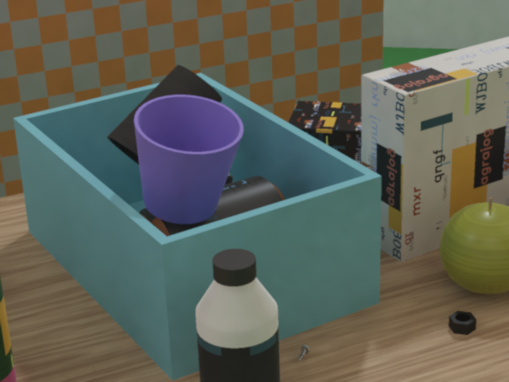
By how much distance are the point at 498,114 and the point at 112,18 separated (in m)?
0.56

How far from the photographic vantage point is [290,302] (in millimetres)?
931

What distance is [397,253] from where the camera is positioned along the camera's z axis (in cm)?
104.7

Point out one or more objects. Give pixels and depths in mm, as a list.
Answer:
- bottle [237, 324]: 786 mm

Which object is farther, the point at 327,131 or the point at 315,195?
the point at 327,131

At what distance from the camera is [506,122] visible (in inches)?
41.42

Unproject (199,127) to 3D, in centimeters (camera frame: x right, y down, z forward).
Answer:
(-4.7, -5.3, 97.5)

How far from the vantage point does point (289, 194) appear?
1054mm

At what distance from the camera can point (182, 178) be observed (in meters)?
0.91

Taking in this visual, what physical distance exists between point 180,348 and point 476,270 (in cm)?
25.6

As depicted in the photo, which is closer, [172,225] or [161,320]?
[161,320]

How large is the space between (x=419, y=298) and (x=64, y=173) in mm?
323

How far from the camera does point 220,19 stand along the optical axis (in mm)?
1473

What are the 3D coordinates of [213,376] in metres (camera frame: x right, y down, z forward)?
(-0.029, 0.130, 0.809)

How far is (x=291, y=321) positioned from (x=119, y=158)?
0.29 m

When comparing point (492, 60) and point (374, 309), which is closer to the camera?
point (374, 309)

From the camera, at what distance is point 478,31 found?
3813mm

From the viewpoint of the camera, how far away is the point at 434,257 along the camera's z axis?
41.46 inches
